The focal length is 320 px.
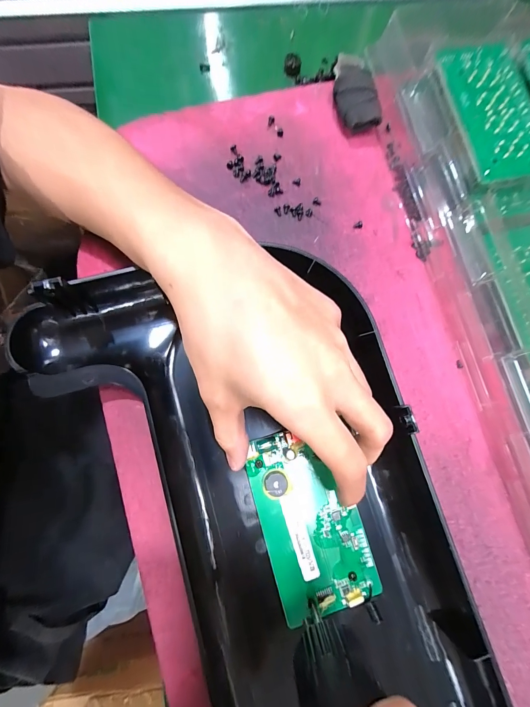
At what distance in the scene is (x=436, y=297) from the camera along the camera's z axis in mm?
238

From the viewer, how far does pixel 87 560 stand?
1.062 feet

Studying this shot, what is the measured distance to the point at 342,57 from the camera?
253 mm

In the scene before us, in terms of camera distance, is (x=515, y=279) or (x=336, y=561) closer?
(x=336, y=561)

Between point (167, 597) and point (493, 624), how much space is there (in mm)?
205

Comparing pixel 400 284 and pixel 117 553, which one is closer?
pixel 400 284

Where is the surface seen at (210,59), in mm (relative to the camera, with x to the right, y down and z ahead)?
(-46, -252, 274)

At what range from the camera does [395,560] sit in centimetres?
20.3

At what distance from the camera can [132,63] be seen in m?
0.283

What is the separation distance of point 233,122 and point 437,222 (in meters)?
0.176

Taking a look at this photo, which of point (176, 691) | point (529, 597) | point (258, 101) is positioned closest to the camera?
point (176, 691)

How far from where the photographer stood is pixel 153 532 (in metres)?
0.196

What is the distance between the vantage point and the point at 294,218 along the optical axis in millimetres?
243

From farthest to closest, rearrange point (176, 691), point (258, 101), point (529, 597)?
point (258, 101) > point (529, 597) > point (176, 691)

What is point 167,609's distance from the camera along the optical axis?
7.47 inches

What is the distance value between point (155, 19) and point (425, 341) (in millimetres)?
345

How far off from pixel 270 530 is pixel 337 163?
0.272 meters

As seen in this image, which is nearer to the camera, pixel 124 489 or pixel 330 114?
pixel 124 489

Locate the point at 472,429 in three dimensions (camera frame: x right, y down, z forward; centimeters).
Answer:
(14.5, 5.3, 22.3)

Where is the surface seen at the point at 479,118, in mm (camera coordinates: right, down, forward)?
(149, -162, 221)

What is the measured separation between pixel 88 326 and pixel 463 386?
0.260m

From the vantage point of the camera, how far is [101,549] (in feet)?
1.091

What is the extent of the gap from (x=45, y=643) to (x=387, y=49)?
1.930 ft
